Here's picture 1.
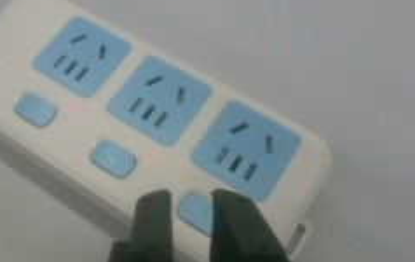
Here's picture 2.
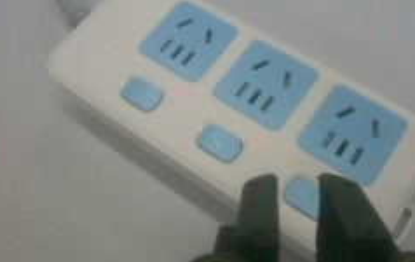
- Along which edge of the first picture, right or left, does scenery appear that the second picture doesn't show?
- right
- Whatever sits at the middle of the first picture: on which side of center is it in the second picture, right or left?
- right
